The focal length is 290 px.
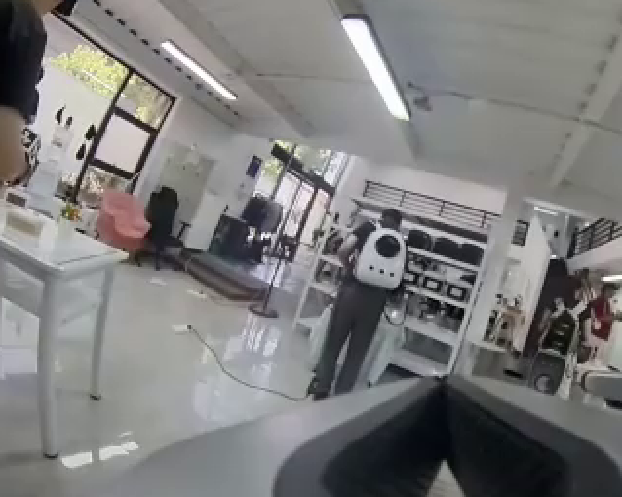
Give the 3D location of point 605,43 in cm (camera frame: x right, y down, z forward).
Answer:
(162.8, -129.5, 92.4)

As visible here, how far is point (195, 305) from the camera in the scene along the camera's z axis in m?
3.574

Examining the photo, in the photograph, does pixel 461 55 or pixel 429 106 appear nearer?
pixel 461 55

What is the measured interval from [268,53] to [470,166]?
2.835 meters

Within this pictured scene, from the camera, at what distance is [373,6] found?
5.817 feet

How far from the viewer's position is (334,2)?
5.456 feet

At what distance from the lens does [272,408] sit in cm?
202.0

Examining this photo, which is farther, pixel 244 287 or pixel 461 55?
pixel 244 287

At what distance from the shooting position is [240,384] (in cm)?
221.2

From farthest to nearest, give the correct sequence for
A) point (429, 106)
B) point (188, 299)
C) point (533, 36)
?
1. point (188, 299)
2. point (429, 106)
3. point (533, 36)

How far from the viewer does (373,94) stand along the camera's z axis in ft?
9.759

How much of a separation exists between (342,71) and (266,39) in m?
0.866

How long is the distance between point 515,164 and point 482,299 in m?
1.756

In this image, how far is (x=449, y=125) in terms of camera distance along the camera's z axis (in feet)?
9.351

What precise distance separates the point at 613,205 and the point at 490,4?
2981 millimetres

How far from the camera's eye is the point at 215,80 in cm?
344.4

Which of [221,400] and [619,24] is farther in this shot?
[221,400]

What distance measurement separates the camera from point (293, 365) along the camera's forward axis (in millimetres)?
2825

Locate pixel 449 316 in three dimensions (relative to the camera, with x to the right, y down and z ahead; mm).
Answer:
(1738, 926, 3484)

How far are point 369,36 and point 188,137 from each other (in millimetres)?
3782

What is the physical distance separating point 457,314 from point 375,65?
3.048m

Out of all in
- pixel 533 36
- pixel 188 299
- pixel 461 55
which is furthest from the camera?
pixel 188 299

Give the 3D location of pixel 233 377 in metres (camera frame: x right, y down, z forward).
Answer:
(-0.631, 0.962, 2.283)
